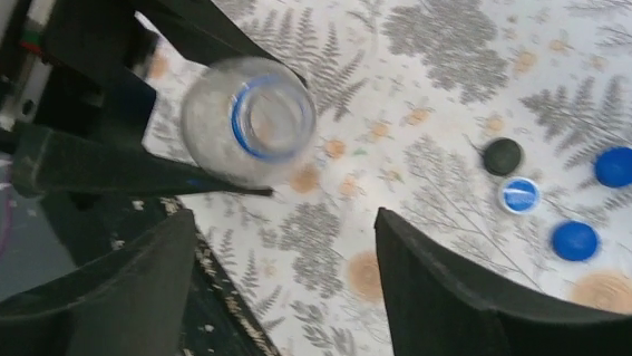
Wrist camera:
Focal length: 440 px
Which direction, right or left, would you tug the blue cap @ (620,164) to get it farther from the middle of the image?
Right
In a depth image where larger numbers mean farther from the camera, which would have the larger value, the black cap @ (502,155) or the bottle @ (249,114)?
The black cap
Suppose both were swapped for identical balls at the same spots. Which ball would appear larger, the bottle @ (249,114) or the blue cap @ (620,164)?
The bottle
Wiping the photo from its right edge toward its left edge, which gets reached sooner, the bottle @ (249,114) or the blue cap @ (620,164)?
The blue cap
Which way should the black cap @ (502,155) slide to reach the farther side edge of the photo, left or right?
Left
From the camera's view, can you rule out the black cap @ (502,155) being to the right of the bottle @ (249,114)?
No
